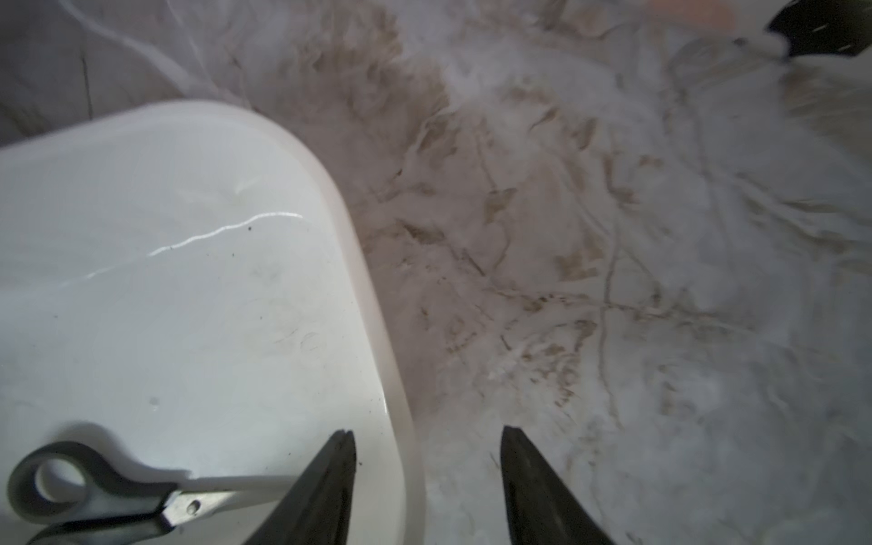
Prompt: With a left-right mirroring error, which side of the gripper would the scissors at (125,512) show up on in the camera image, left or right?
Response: Right

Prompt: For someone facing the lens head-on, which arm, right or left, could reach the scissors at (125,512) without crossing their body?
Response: Right

